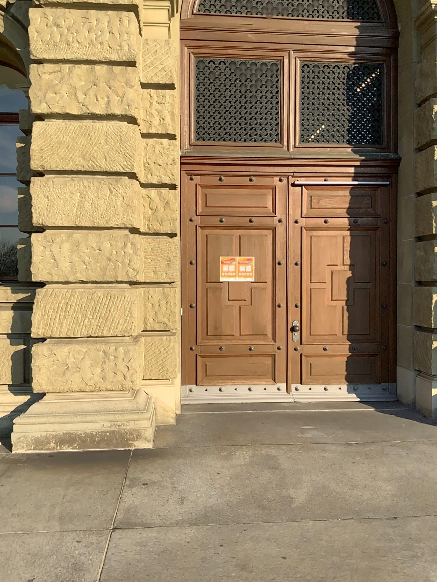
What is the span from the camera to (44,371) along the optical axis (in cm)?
447

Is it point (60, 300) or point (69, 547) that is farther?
point (60, 300)

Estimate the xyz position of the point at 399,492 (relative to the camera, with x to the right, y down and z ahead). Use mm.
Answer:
(1283, 1428, 3462)

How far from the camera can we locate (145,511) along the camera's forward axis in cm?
316

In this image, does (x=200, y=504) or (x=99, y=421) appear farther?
(x=99, y=421)

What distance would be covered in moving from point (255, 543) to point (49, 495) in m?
1.53

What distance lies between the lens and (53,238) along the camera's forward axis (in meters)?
4.41

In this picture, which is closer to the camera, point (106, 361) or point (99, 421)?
point (99, 421)

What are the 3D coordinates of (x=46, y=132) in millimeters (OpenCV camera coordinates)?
(-1569, -1444, 4420)

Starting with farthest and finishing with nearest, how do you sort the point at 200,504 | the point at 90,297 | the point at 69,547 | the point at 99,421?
the point at 90,297 > the point at 99,421 > the point at 200,504 > the point at 69,547

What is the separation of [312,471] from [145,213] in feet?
9.15

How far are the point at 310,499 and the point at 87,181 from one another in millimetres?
3230

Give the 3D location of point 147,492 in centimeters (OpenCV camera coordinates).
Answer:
(-50, 141, 342)

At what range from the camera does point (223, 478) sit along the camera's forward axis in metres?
3.64

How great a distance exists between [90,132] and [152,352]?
7.05 ft

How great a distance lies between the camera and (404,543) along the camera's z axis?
2830 mm

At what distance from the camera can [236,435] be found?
185 inches

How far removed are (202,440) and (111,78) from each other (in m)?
3.47

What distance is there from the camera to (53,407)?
14.2ft

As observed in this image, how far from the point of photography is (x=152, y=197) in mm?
4917

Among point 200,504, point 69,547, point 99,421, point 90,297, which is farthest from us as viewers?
point 90,297

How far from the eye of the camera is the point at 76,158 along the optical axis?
4431 mm

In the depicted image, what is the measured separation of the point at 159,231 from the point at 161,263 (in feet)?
1.09
